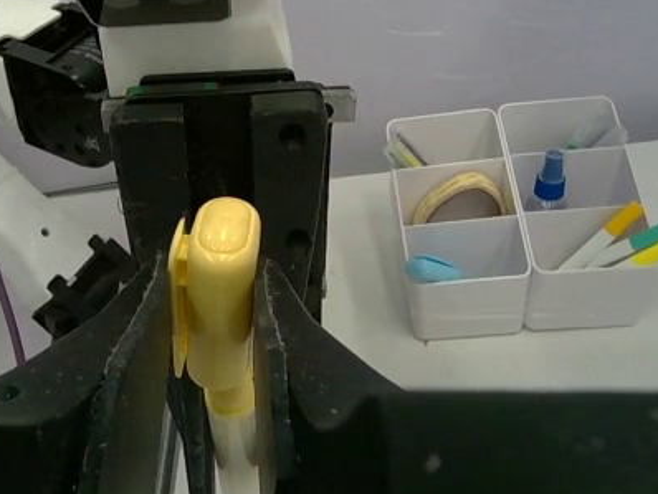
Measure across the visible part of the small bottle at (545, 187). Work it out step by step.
Physical size ~ 4.3 cm
Edge pixels: (544, 158), (546, 209)
Size in the image = sqrt((546 - 544)**2 + (209 - 158)**2) = 51 px
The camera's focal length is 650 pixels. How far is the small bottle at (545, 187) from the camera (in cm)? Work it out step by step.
Depth = focal length * physical size / size in the image = 650 * 4.3 / 51 = 54.8 cm
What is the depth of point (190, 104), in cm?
19.2
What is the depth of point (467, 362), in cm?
53.2
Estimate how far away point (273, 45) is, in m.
0.195
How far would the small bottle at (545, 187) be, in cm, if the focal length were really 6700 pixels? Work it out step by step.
Depth = focal length * physical size / size in the image = 6700 * 4.3 / 51 = 564.9 cm
